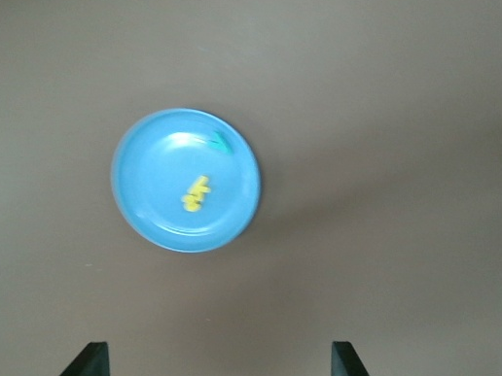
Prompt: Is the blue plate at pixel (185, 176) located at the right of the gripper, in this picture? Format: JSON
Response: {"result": false}

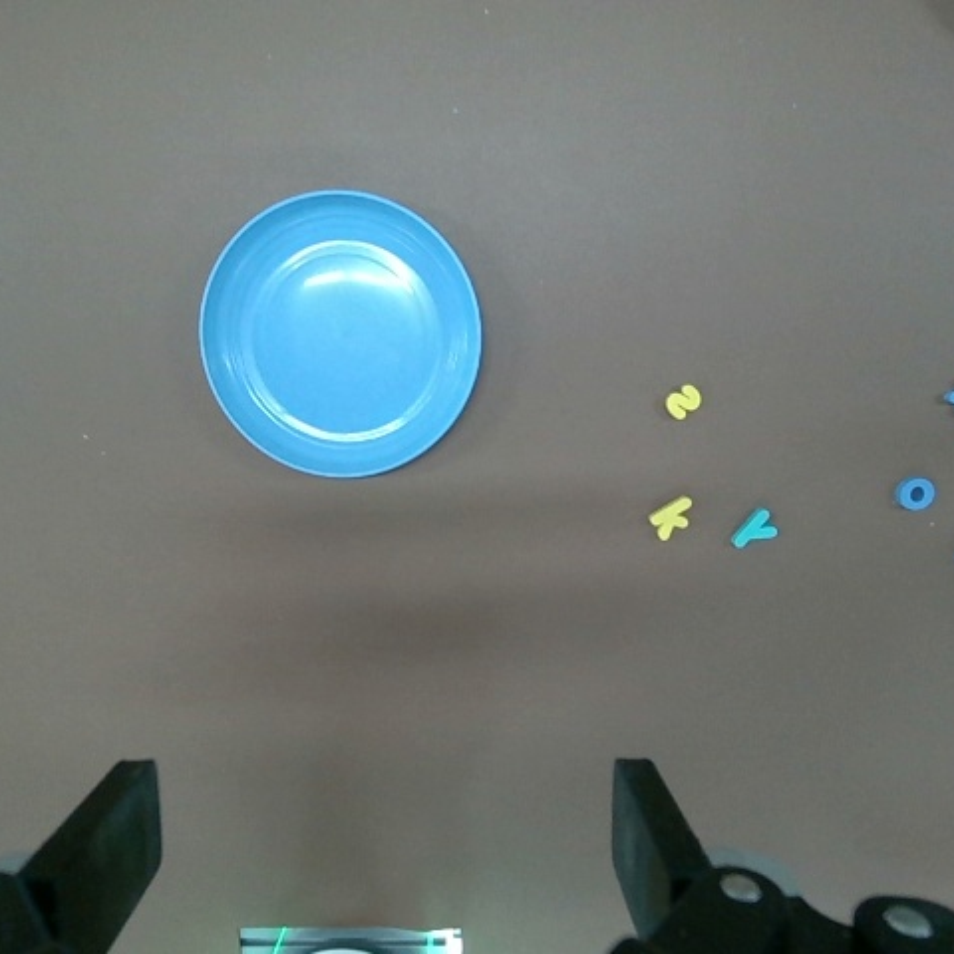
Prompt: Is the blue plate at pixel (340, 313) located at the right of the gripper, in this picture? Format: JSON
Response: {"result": false}

